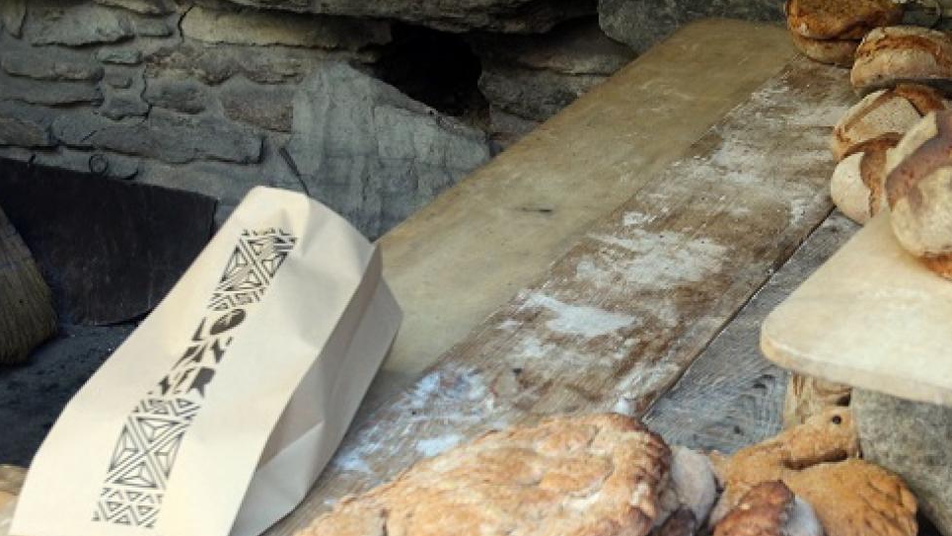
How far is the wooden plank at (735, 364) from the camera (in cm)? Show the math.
Edge pixels: (853, 227), (665, 437)
Actual span ≈ 35.3 cm
Span in pixels = √((853 - 665)² + (437 - 227)²) = 282 px
Focal length ≈ 1660 px
Distance from the camera = focal length × actual span / span in pixels = 1660 × 35.3 / 282 = 207.8 cm
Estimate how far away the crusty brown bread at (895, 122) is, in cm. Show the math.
Edge pixels: (834, 156), (930, 87)
Actual span ≈ 18.1 cm
Span in pixels = √((930 - 834)² + (156 - 87)²) = 118 px
Distance from the camera = focal length × actual span / span in pixels = 1660 × 18.1 / 118 = 254.6 cm
